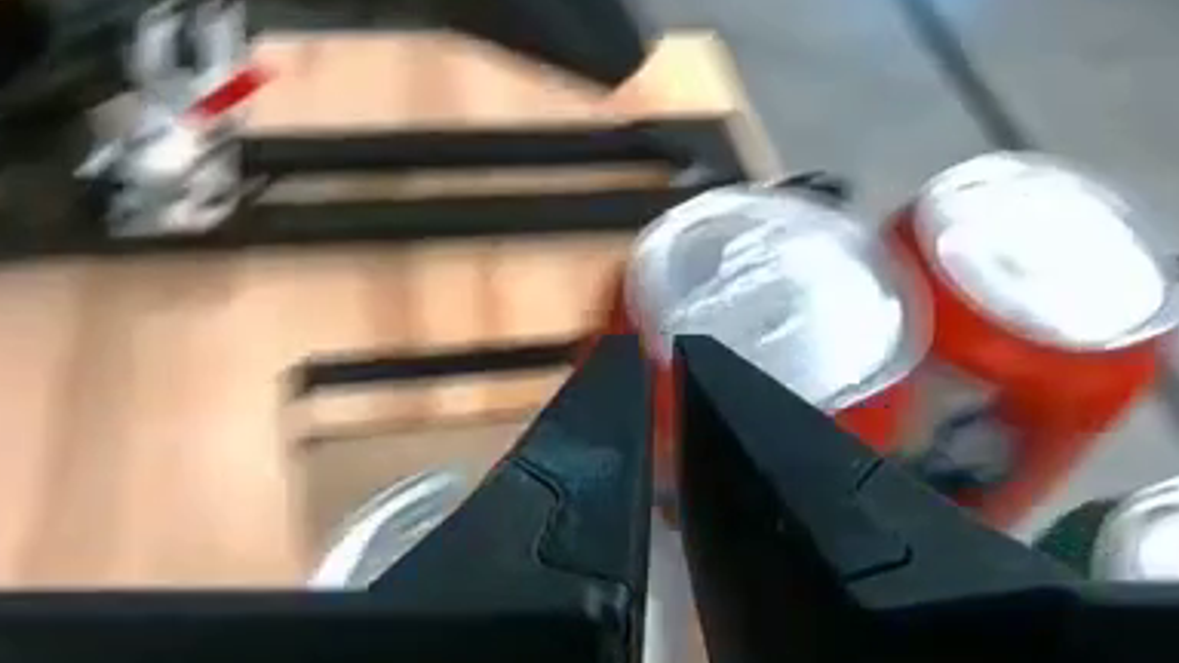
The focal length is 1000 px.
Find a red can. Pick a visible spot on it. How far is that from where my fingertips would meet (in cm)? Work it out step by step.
Where the fingertips would meet: at (680, 385), depth ≈ 10.9 cm
Red can: at (1036, 259), depth ≈ 21.0 cm
Ahead = object depth − fingertip depth = 21.0 − 10.9 = 10.1 cm
Right of the fingertips ≈ 8.5 cm
Down from the fingertips ≈ -0.9 cm
Distance = √(ahead² + right² + down²) = √(10.1² + 8.5² + (-0.9)²) = 13.2 cm
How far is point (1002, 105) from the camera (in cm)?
215.5
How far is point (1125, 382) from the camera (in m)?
0.203
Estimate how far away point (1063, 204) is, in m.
0.224
